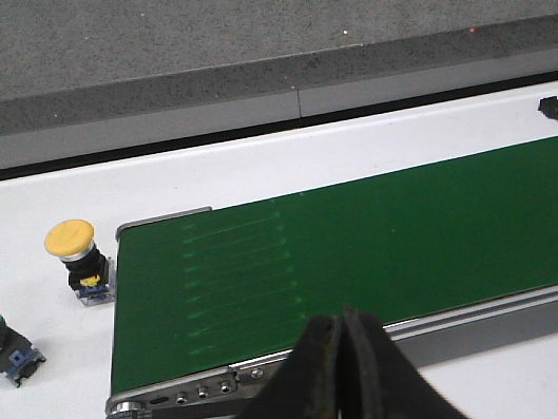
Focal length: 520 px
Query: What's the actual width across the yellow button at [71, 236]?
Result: 0.038 meters
